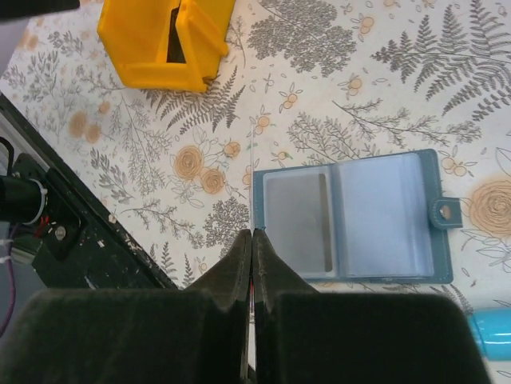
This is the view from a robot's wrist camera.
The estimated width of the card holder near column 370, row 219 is 4 inches.
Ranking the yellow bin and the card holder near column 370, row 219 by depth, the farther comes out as the yellow bin.
